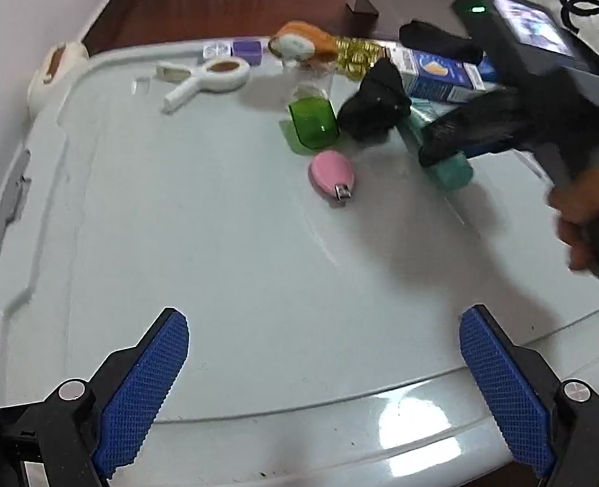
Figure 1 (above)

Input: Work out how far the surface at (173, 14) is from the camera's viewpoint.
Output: 1228mm
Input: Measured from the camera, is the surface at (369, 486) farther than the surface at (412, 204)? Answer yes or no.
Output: no
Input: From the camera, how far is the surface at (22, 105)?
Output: 609mm
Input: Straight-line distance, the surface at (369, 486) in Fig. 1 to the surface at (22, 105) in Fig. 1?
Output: 856mm
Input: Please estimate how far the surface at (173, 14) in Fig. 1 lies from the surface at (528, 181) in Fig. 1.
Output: 1410mm
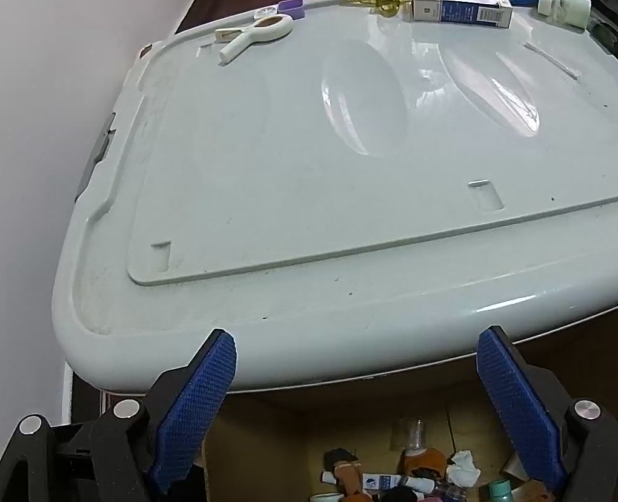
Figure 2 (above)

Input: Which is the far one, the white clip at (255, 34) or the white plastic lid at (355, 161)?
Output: the white clip
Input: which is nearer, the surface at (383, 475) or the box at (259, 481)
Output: the box at (259, 481)
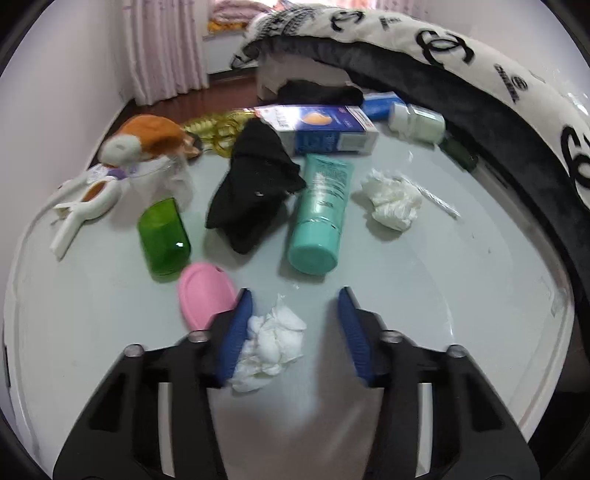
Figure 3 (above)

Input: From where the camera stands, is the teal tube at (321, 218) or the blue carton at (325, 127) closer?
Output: the teal tube
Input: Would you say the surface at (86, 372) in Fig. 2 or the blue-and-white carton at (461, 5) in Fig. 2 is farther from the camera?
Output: the blue-and-white carton at (461, 5) in Fig. 2
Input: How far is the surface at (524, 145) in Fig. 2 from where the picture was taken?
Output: 238mm
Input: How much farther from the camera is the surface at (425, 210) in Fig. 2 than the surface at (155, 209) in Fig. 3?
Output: 99mm
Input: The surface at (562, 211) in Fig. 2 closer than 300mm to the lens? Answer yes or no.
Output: yes
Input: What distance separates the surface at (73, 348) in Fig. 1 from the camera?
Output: 196mm
